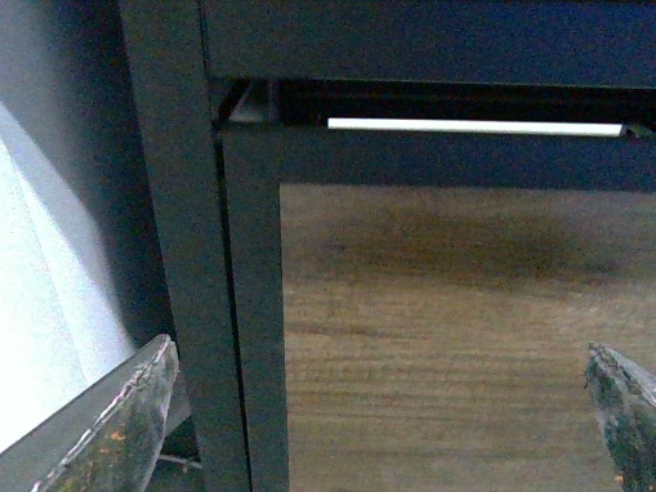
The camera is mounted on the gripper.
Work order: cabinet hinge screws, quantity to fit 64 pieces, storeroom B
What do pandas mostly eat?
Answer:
Bamboo
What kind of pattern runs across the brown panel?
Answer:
Horizontal streaky grain lines
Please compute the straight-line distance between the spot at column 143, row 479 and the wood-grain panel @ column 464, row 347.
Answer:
25.5 cm
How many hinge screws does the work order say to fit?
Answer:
The work order says to fit 64 pieces.
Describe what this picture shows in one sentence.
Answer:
A close view of a dark-framed cabinet or drawer front with a brown panel, a narrow gap near the top showing a bright white strip, and worn gripper fingers at the lower left and right edges.
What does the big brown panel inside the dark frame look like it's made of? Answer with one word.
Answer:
Wood
